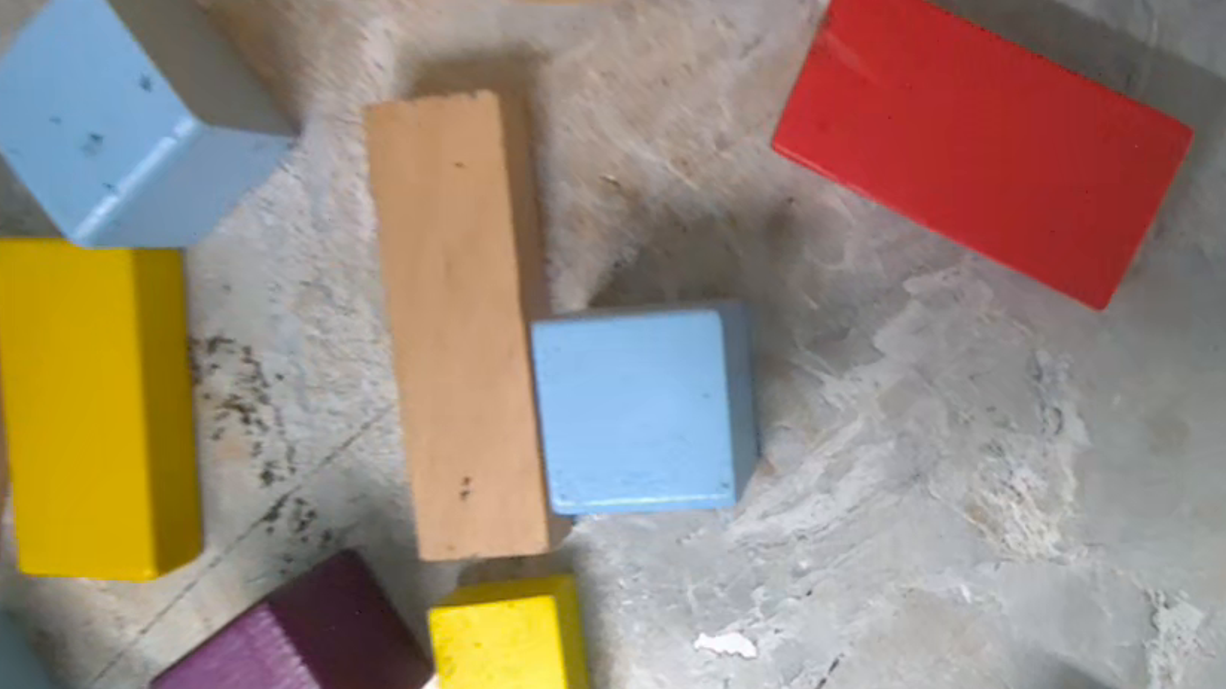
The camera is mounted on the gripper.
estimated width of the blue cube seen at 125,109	39 millimeters.
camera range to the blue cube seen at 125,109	158 millimeters.
